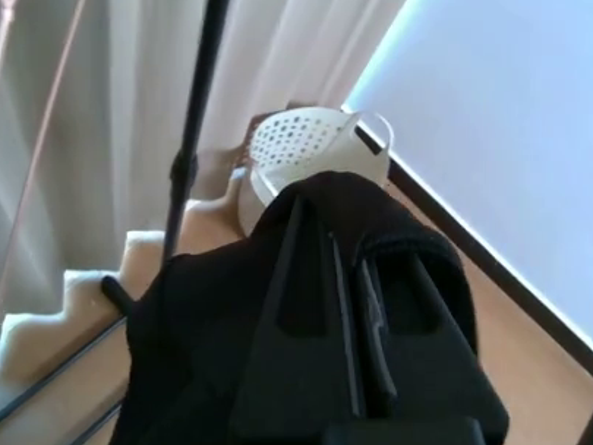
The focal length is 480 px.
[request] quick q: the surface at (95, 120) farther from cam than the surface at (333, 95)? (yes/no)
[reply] no
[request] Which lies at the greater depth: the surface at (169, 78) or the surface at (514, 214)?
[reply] the surface at (514, 214)
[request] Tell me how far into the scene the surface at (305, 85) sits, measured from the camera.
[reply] 1.39m
